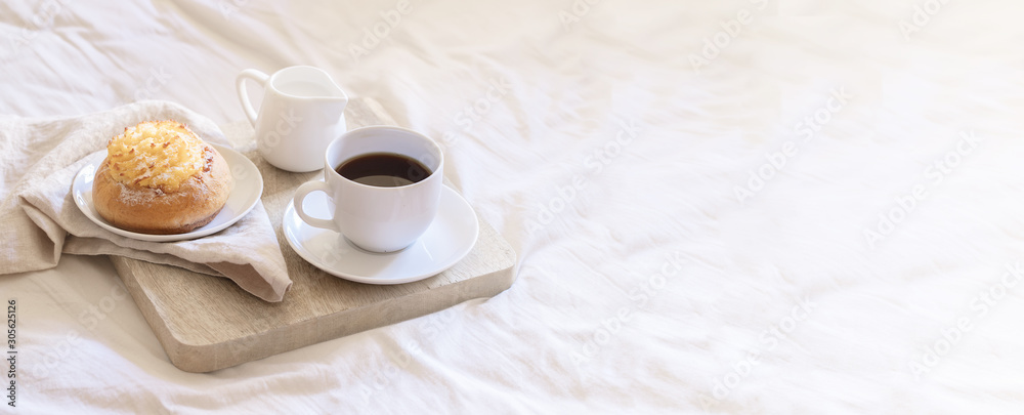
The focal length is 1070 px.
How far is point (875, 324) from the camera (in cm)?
88.0
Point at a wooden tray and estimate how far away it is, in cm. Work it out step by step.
Position in the image: (313, 292)
Endpoints: (141, 310), (513, 252)
Apparent size = sqrt((513 - 141)^2 + (310 - 252)^2) = 376 px
Physical size ≈ 28.6 cm
Depth = focal length * physical size / apparent size = 1070 * 28.6 / 376 = 81.4 cm
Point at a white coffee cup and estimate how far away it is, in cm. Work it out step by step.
Position in the image: (376, 202)
Endpoints: (301, 217), (443, 166)
Apparent size = sqrt((443 - 301)^2 + (217 - 166)^2) = 151 px
Physical size ≈ 11.7 cm
Depth = focal length * physical size / apparent size = 1070 * 11.7 / 151 = 82.9 cm
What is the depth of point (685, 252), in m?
0.946
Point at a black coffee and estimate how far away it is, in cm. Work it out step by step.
Position in the image: (383, 169)
Endpoints: (334, 169), (430, 171)
Apparent size = sqrt((430 - 334)^2 + (171 - 169)^2) = 96 px
Physical size ≈ 7.7 cm
Depth = focal length * physical size / apparent size = 1070 * 7.7 / 96 = 85.8 cm
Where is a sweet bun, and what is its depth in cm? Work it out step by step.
Position in the image: (161, 179)
Endpoints: (92, 182), (230, 178)
Apparent size = sqrt((230 - 92)^2 + (182 - 178)^2) = 138 px
Physical size ≈ 10.6 cm
Depth = focal length * physical size / apparent size = 1070 * 10.6 / 138 = 82.2 cm
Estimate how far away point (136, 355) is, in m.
0.781
